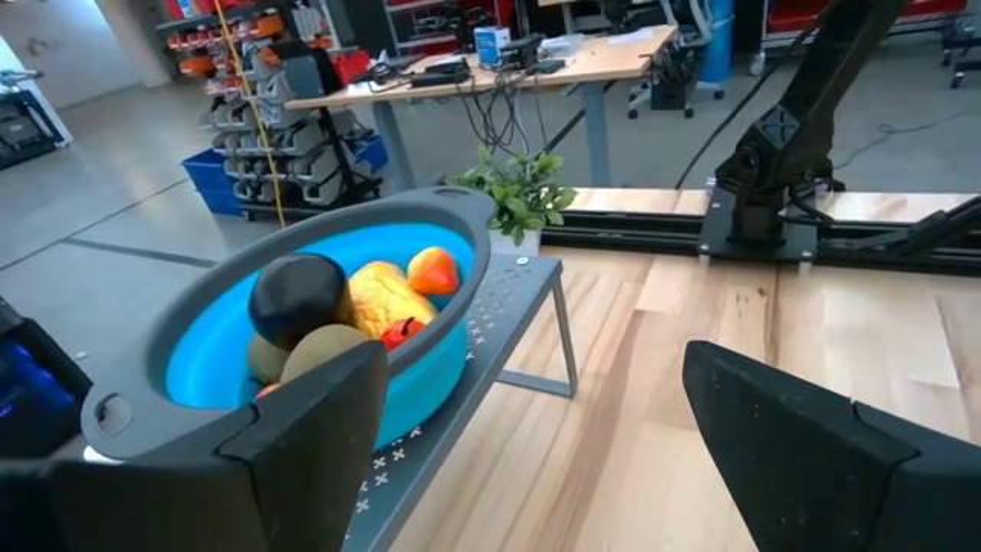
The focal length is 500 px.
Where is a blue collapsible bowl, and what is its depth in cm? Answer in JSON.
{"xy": [181, 384], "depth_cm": 26.1}
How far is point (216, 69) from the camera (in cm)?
295.3
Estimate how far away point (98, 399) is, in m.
0.228
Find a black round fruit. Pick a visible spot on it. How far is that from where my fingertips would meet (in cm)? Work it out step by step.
Where the fingertips would meet: at (540, 367), depth ≈ 11.0 cm
Black round fruit: at (301, 296), depth ≈ 26.2 cm
Forward = object depth - fingertip depth = 26.2 - 11.0 = 15.2 cm
Right of the fingertips ≈ -11.2 cm
Down from the fingertips ≈ -1.1 cm
Straight-line distance = √(forward² + right² + down²) = √(15.2² + (-11.2)² + (-1.1)²) = 18.9 cm
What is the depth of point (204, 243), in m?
3.132
